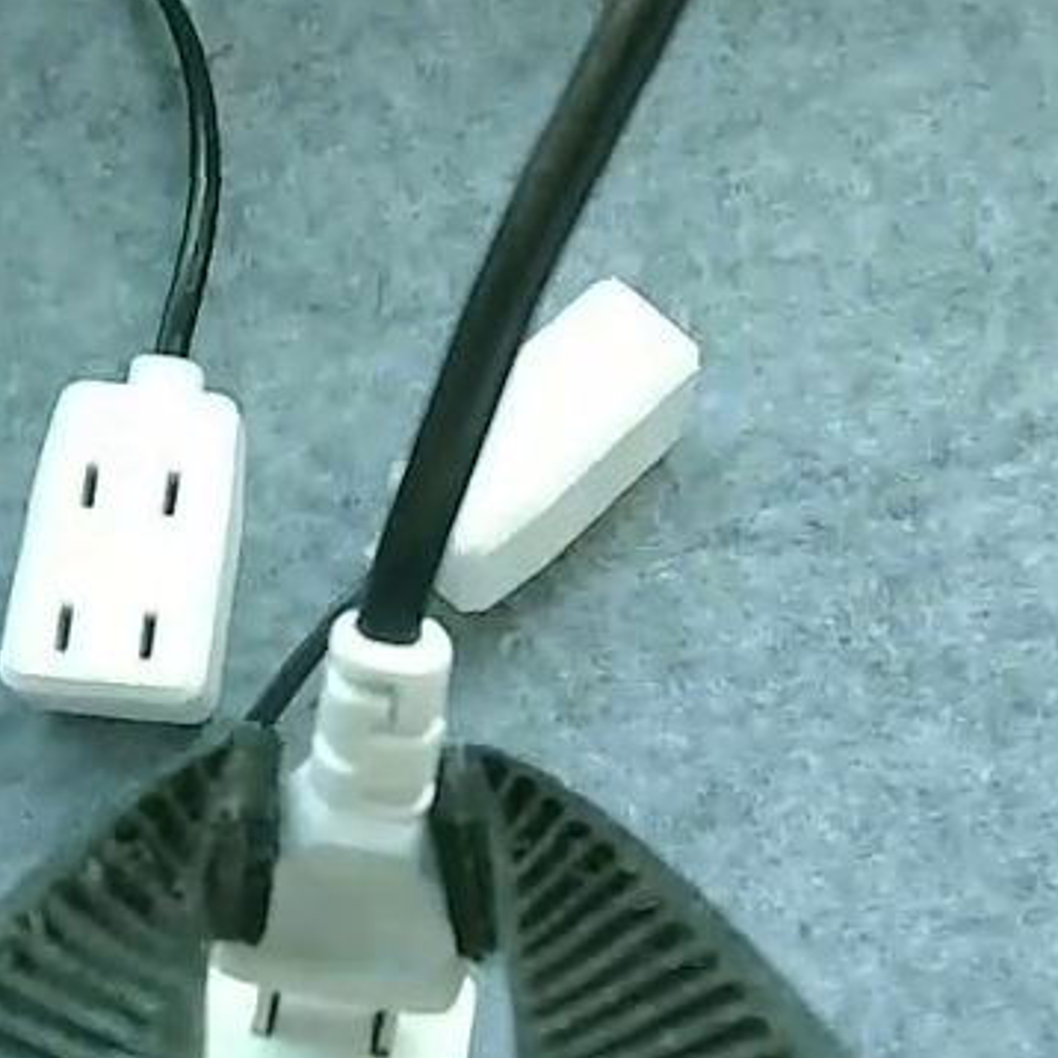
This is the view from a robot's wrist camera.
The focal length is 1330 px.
the white connector near (116, 619) how wide
Tell me briefly.
Roughly 31 millimeters.

How long is the white connector near (116, 619) at its longest point? Tell me briefly.
It measures roughly 57 millimeters.

Need depth of the white connector near (116, 619) from the camera. Tell me briefly.
193 millimeters or so.

